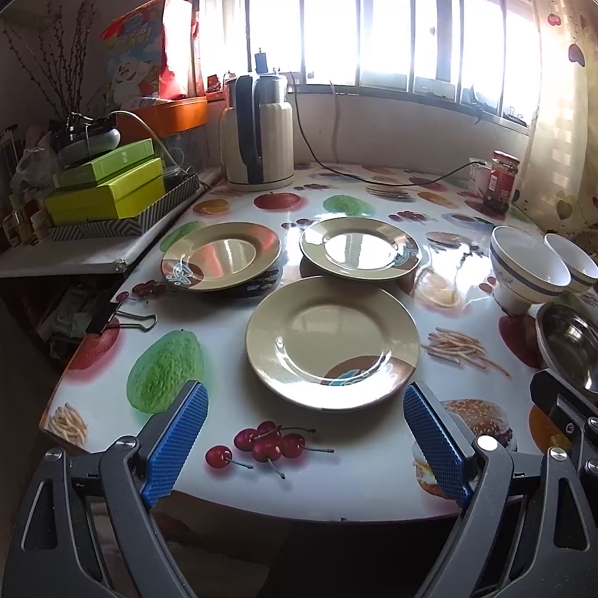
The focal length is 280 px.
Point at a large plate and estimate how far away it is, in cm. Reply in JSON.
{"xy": [329, 343], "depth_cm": 24.3}
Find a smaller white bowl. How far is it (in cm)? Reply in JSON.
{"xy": [528, 262], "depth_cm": 26.1}
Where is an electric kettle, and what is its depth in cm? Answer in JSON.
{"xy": [244, 160], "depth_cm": 43.8}
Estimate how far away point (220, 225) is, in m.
0.378
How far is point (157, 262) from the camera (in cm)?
34.8
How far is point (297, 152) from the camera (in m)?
0.686
